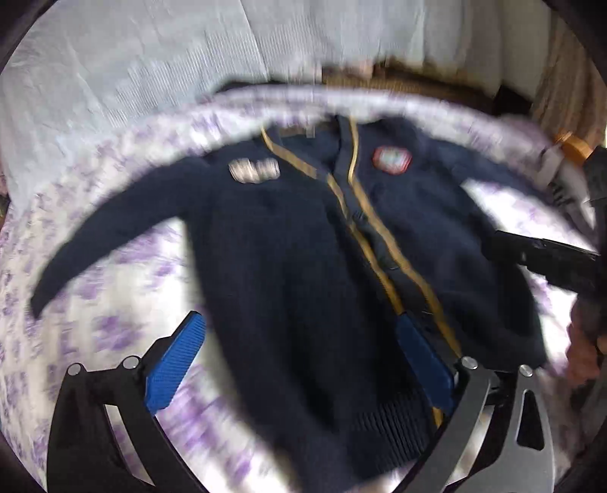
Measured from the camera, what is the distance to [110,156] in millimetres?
346

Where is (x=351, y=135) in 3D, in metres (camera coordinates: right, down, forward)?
(0.079, -0.175, 0.321)

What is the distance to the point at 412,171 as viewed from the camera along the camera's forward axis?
268 millimetres

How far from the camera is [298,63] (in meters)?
0.48

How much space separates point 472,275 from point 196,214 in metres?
0.29

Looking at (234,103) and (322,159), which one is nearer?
(322,159)

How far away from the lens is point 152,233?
0.705ft

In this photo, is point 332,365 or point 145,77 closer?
point 332,365

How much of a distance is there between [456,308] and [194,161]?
33.6cm

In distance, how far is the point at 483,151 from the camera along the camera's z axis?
1.067 ft

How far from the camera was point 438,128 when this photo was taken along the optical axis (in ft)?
1.14

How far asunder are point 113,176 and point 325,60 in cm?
58.2

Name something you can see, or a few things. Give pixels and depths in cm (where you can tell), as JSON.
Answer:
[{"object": "pale lace cover", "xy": [152, 57]}, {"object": "purple-flowered bedsheet", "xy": [114, 303], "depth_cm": 16.4}, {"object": "navy cardigan", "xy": [288, 246], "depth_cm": 20.8}, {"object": "red badge", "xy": [392, 159], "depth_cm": 28.3}]

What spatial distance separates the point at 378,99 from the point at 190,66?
484 mm

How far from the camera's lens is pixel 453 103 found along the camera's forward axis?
1.860 feet

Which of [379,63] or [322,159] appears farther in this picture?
[379,63]

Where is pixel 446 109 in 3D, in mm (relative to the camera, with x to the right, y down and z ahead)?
(332, -320, 382)

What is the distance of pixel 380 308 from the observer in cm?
16.8
